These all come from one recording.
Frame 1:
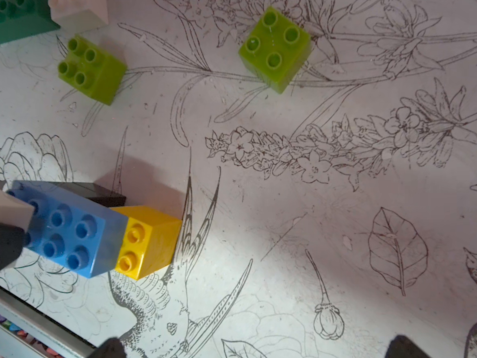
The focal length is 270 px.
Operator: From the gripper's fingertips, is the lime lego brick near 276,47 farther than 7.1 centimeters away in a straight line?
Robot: yes
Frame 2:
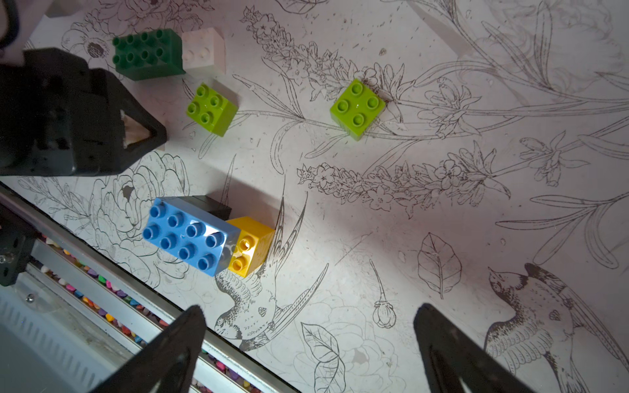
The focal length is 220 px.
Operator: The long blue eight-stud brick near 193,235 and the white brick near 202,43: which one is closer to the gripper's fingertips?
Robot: long blue eight-stud brick
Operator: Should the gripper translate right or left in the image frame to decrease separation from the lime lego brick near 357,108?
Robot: right
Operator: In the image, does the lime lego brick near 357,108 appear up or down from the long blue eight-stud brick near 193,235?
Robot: up
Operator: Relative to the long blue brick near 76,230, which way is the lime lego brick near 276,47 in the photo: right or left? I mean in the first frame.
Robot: right
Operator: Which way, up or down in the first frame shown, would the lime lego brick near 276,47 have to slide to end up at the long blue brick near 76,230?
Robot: down
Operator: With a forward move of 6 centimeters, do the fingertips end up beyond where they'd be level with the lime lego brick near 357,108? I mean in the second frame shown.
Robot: no
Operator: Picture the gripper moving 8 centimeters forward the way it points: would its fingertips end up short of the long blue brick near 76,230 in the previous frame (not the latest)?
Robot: no
